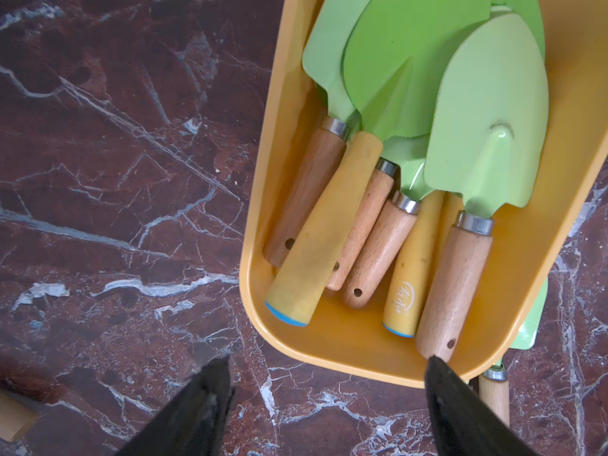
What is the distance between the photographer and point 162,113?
0.627 feet

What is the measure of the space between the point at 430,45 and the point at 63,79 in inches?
9.51

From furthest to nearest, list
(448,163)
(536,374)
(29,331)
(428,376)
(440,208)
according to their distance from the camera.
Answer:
1. (29,331)
2. (536,374)
3. (440,208)
4. (448,163)
5. (428,376)

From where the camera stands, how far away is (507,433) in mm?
57

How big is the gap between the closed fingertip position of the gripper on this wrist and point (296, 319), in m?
0.048

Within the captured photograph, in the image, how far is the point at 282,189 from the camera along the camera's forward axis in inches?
5.95

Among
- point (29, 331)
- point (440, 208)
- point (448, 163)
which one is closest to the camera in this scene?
point (448, 163)

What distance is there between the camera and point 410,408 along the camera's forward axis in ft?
0.781

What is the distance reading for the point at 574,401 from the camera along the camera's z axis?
222 millimetres

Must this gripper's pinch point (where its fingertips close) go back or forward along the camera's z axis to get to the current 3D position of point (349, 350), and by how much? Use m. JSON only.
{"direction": "forward", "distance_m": 0.064}

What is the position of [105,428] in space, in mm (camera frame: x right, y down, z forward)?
(-195, 185, 272)

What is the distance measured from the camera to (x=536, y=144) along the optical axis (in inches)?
5.32

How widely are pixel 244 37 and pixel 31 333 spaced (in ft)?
0.974

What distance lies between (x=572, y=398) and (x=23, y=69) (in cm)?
51.4

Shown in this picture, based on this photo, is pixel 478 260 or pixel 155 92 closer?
pixel 478 260

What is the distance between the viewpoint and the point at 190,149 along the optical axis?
0.642 ft

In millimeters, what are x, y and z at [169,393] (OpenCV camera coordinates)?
(-126, 146, 255)

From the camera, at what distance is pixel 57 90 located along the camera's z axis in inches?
7.63

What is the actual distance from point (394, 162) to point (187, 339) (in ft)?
0.728

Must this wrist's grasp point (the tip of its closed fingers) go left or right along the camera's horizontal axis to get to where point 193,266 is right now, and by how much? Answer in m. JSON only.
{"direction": "left", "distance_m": 0.098}

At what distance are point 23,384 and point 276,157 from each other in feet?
1.080

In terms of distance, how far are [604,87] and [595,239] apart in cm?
13.5

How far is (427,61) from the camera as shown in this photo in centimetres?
13.5

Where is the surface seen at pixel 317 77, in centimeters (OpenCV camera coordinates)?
(0.8, -7.9, 14.2)

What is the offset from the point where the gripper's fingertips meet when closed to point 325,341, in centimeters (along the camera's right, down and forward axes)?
(0.6, 1.7, 6.6)

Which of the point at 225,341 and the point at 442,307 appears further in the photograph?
the point at 225,341
